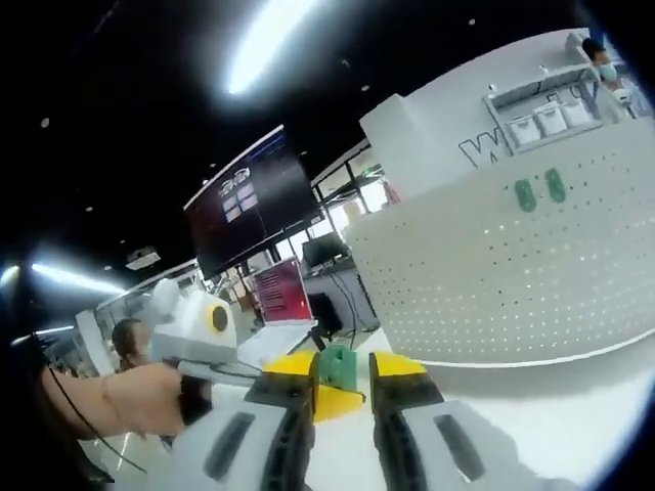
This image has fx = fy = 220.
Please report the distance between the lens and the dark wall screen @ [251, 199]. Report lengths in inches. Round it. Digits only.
27
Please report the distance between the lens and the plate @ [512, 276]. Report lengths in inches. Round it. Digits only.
10
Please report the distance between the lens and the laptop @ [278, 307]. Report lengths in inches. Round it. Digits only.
33
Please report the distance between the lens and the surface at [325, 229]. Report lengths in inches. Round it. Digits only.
210
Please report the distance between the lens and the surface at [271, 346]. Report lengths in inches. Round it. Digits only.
27
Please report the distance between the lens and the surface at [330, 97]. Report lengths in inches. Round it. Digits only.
86
